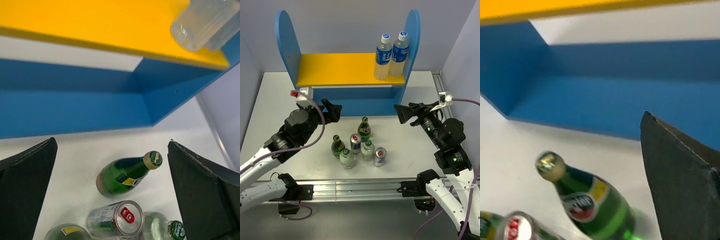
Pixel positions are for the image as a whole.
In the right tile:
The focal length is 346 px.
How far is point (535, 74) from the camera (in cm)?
75.0
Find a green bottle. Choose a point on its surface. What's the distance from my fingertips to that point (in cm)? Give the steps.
Where the fingertips would meet: at (540, 121), depth ≈ 14.9 cm
Green bottle: at (593, 200), depth ≈ 37.7 cm
Forward = object depth − fingertip depth = 37.7 − 14.9 = 22.8 cm
Right of the fingertips ≈ 5.0 cm
Down from the fingertips ≈ 11.4 cm
Distance = √(forward² + right² + down²) = √(22.8² + 5.0² + 11.4²) = 26.0 cm
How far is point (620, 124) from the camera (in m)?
0.553
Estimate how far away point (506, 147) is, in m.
0.670
